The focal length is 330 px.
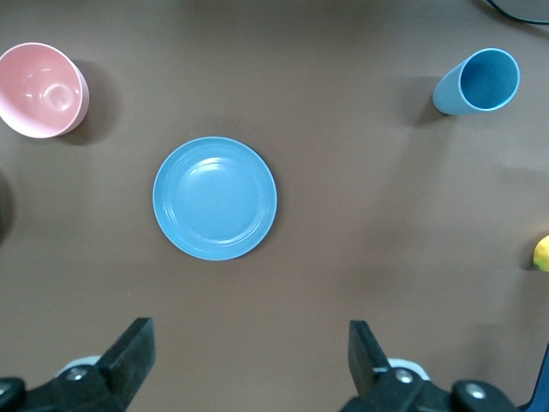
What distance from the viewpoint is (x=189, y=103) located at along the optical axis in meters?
0.54

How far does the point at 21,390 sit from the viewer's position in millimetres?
101

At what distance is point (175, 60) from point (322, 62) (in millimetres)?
235

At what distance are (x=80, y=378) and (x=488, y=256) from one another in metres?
0.62

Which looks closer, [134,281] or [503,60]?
[503,60]

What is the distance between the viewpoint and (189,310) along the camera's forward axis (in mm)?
579

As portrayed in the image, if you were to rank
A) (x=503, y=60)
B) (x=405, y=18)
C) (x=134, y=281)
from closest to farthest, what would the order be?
(x=503, y=60)
(x=405, y=18)
(x=134, y=281)

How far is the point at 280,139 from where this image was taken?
1.773 ft

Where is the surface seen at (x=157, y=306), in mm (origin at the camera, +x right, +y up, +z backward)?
(-209, -174, -579)

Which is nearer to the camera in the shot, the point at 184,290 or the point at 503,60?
the point at 503,60

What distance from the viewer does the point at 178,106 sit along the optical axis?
53.7 centimetres

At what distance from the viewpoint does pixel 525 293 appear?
56.5 centimetres

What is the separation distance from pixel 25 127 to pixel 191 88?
0.848ft

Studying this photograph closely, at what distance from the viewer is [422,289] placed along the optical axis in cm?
56.7

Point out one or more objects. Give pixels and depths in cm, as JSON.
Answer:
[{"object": "blue plate", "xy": [215, 197], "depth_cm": 55.0}]

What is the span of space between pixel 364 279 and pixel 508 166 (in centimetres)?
29.9

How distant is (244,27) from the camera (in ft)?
1.71

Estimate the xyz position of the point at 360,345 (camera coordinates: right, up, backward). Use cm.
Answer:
(3.2, -5.3, -12.7)
